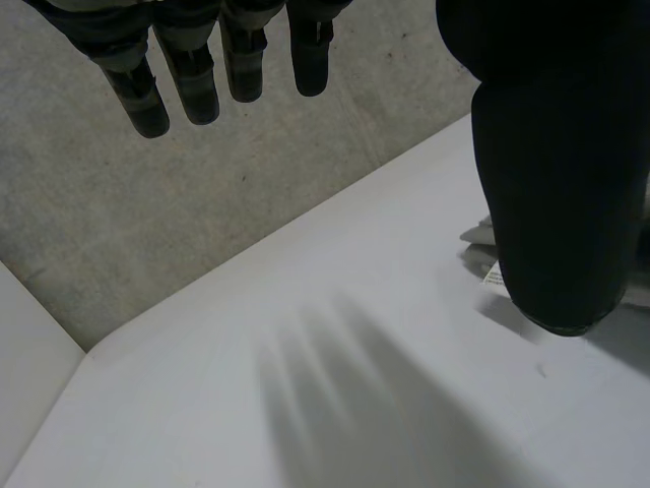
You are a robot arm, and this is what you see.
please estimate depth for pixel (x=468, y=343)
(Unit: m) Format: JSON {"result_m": 0.225}
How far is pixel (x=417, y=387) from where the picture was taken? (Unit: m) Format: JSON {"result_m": 0.215}
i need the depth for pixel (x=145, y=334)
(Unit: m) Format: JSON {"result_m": 0.540}
